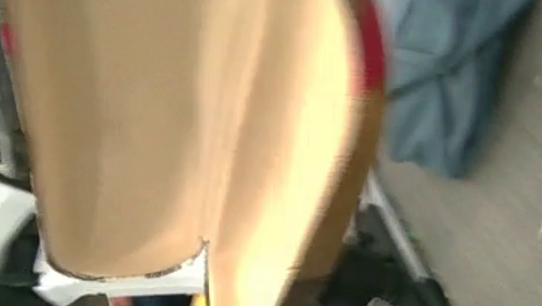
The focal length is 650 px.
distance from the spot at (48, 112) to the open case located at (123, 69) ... 1 inch
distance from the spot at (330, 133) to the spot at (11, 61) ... 4 inches
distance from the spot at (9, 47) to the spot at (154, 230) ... 3 inches
